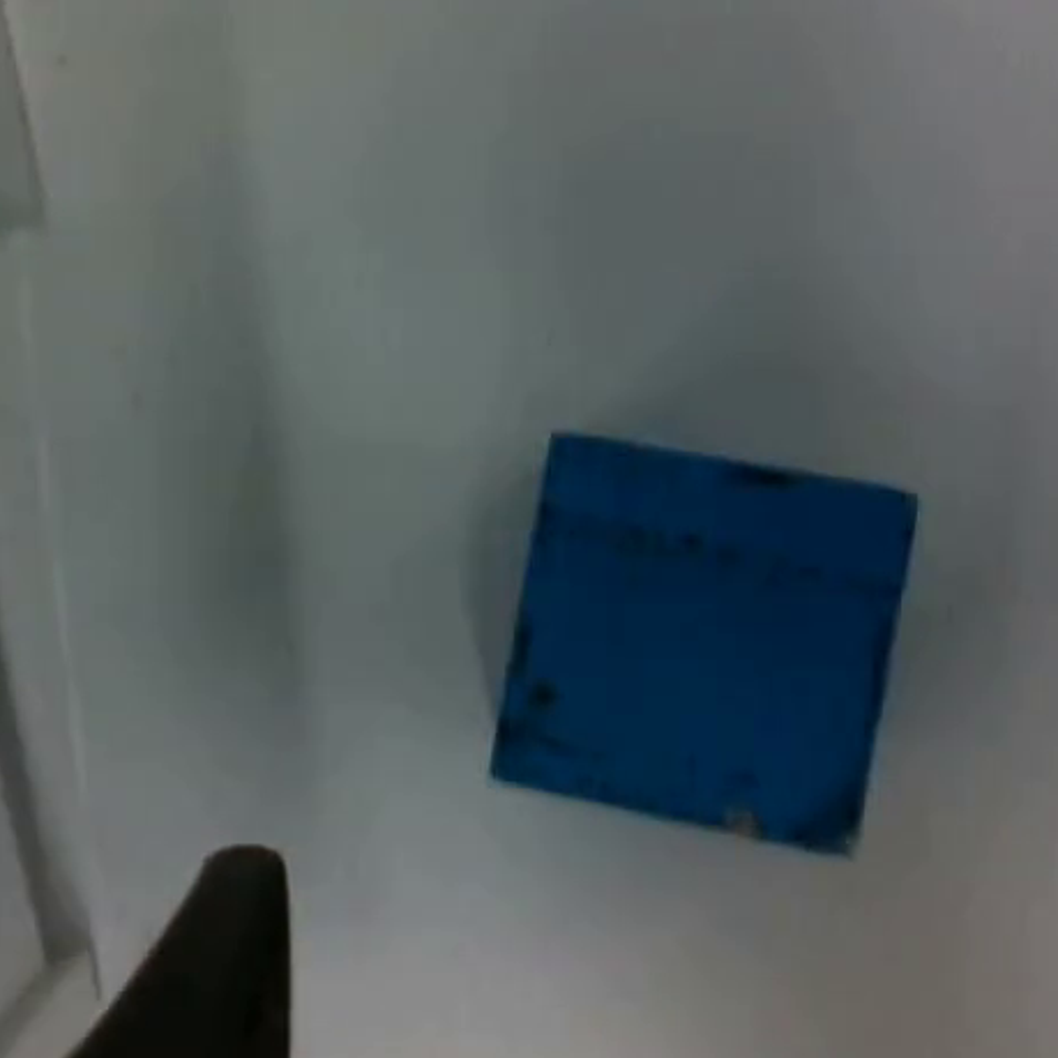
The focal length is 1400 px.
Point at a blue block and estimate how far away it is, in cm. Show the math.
Pixel: (701, 644)
Edge pixels: (519, 608), (888, 676)
Size in pixels = √((888 - 519)² + (676 - 608)²) = 375 px
Physical size ≈ 5.0 cm
Distance = focal length · physical size / size in pixels = 1400 · 5.0 / 375 = 18.7 cm
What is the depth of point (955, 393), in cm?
24.1
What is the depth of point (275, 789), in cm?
25.4
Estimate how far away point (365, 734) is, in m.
0.252
